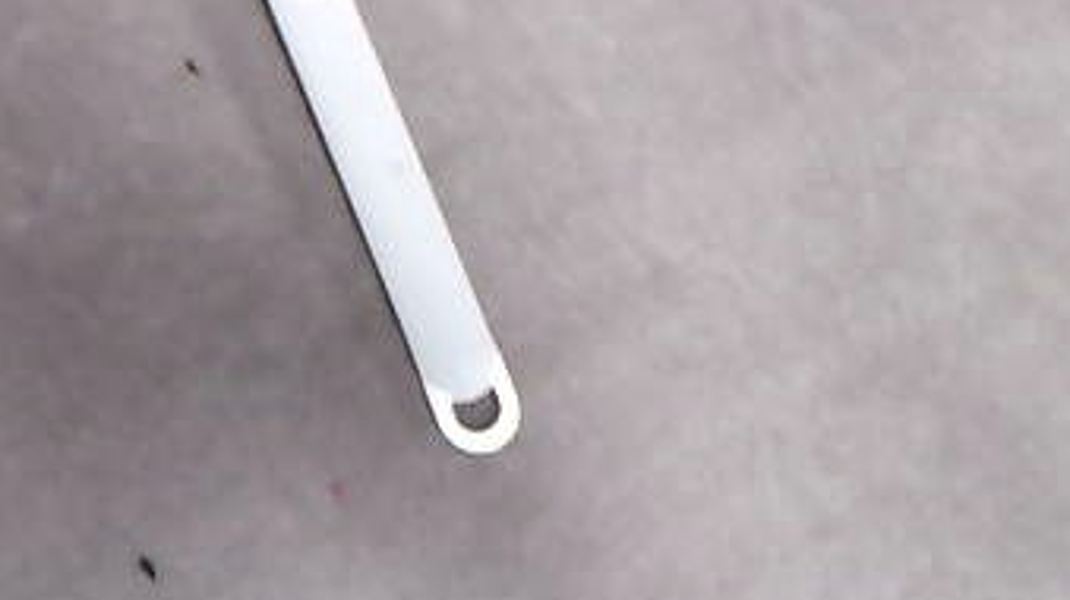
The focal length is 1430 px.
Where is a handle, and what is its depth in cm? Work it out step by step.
Location: (342, 74)
Endpoints: (325, 139), (398, 109)
Apparent size = sqrt((398 - 325)**2 + (139 - 109)**2) = 79 px
Physical size ~ 1.8 cm
Depth = focal length * physical size / apparent size = 1430 * 1.8 / 79 = 32.6 cm
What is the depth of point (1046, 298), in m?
0.376
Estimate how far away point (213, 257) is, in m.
0.332
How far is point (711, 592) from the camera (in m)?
0.334
